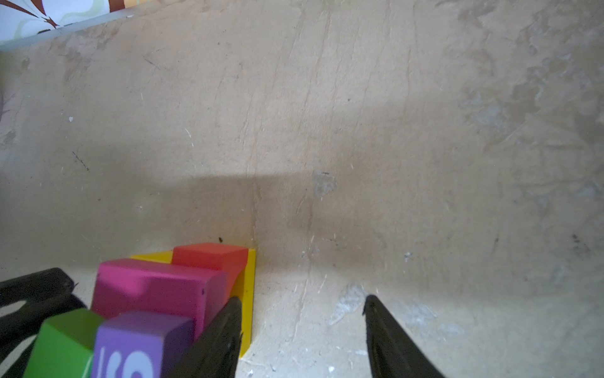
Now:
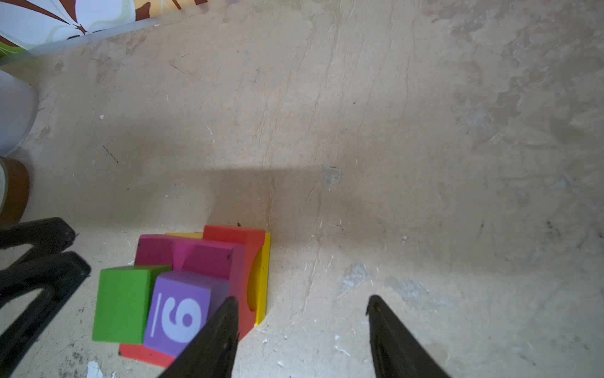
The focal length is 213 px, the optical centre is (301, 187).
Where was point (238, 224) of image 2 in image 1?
[219, 239]
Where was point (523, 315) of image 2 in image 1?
[547, 345]
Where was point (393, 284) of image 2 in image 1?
[394, 308]
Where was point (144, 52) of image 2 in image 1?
[116, 46]
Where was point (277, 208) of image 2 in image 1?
[263, 220]
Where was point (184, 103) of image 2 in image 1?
[160, 103]
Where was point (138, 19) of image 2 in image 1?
[112, 10]
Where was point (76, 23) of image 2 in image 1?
[45, 16]
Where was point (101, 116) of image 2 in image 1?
[70, 118]
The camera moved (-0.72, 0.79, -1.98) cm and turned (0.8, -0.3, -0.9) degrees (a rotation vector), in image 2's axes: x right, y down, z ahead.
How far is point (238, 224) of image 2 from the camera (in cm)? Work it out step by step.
Match in image 1: (219, 239)
Lens distortion: small
Corrected for the turn = (219, 239) rotated by (-0.8, 0.3, 0.9) degrees = (219, 241)
Shift in x = 219 - 238 = -19 px
Pixels from centre = 219 - 301 = -82 px
Depth = (focal length * move right - pixels from centre * move ahead) / shift = (213 * (-0.72) - (-82) * (-1.98)) / (-19) = (-153.36 - 162.36) / (-19) = -315.72 / (-19) = 16.6 cm
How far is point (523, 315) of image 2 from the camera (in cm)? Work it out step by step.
Match in image 1: (547, 345)
Lens distortion: small, but non-square pixels can throw off triangulation
Depth ~ 12.8 cm
